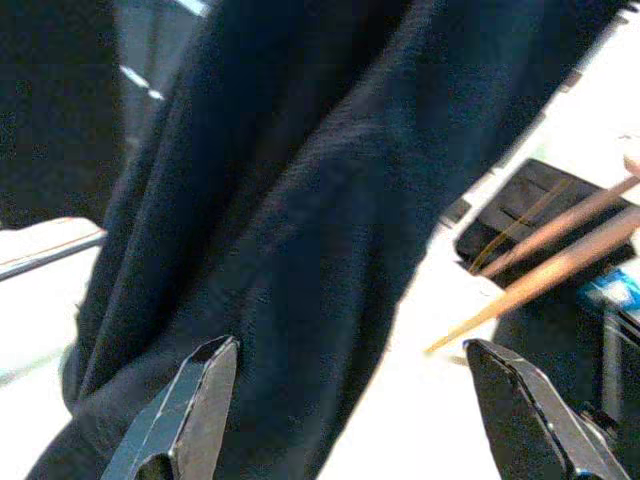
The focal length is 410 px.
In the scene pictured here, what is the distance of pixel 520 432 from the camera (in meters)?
0.082

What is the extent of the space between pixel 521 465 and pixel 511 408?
0.011 metres

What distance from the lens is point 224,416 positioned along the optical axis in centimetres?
9.7

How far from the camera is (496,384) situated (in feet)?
0.307

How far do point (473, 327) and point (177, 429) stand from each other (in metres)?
0.955

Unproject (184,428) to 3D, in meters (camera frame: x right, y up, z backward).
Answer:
(-0.025, -0.035, -0.072)

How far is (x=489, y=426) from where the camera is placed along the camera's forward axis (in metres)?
0.097

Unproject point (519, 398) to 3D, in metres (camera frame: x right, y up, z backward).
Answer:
(0.041, -0.034, -0.083)

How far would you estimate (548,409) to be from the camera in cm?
7.6

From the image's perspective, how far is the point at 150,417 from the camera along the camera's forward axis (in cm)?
7.4

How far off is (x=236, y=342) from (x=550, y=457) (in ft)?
0.241

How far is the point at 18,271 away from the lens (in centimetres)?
80.2

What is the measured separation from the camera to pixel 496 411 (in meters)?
0.093

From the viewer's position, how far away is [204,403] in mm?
82

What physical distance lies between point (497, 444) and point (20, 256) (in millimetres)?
975

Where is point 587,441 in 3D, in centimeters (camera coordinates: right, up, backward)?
(4.6, -3.5, -6.9)
